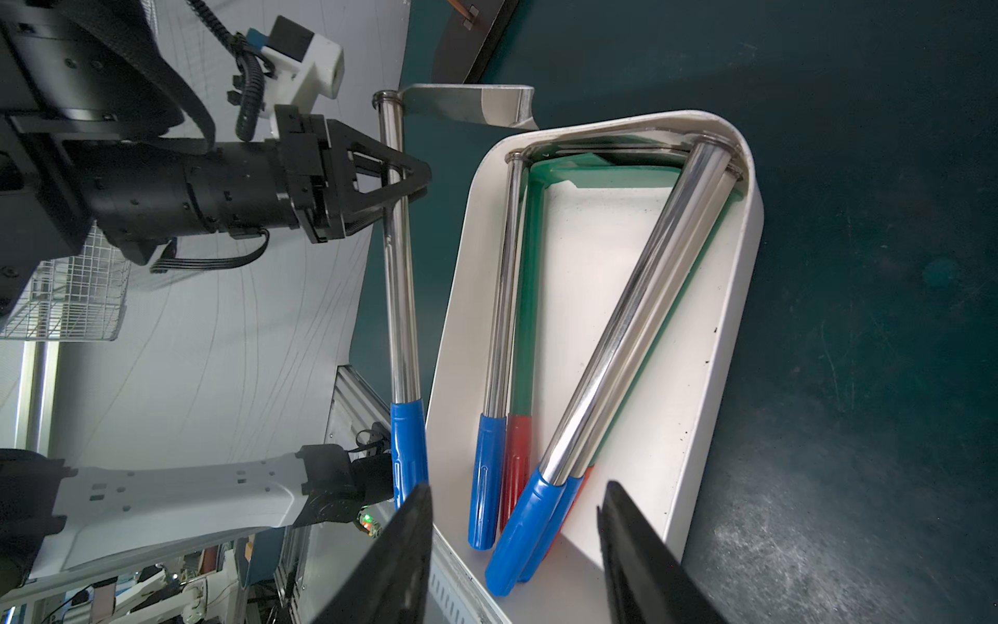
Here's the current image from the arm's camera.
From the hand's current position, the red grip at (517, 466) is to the right.
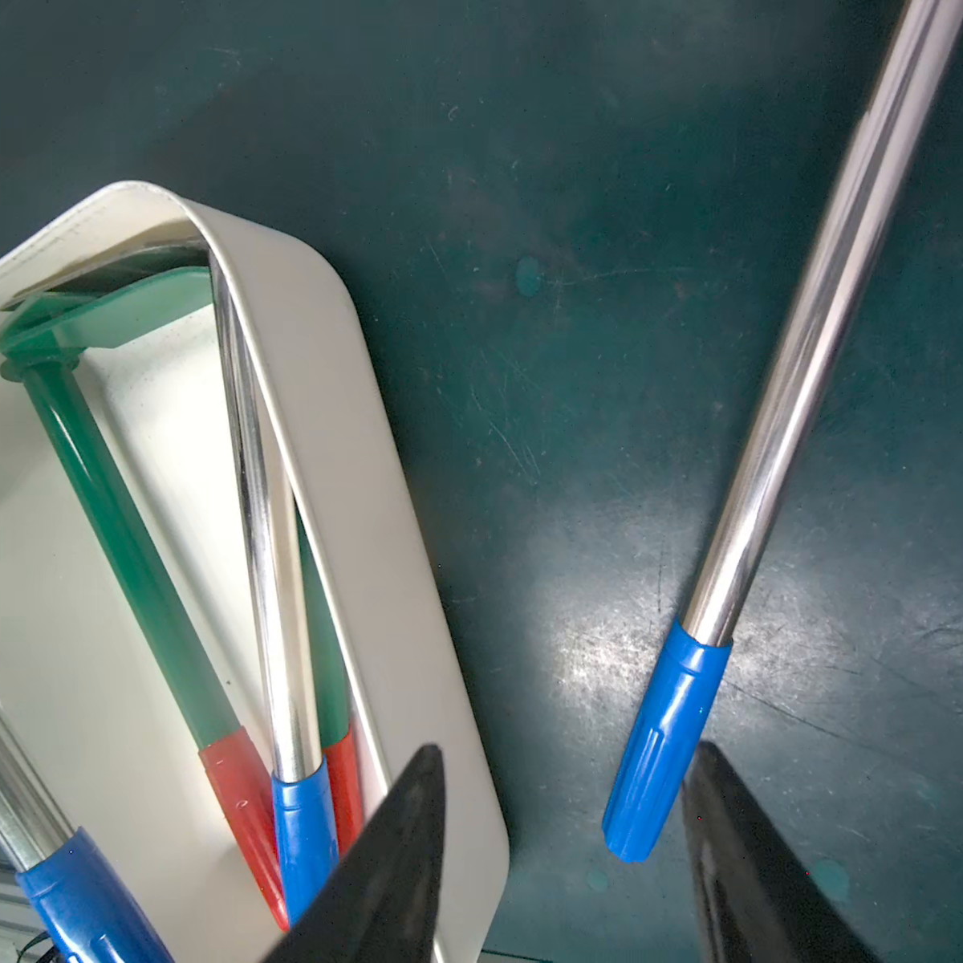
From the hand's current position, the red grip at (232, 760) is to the left.
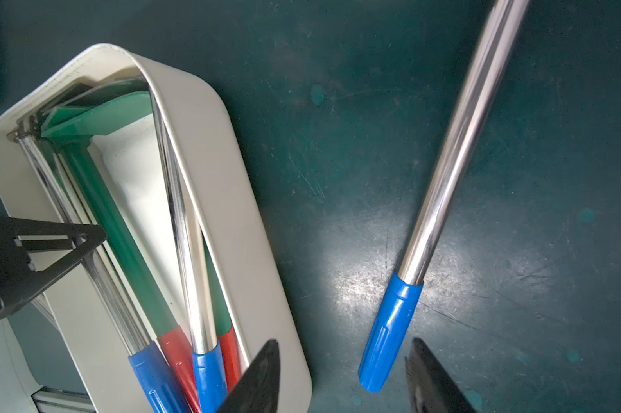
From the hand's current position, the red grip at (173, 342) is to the left.
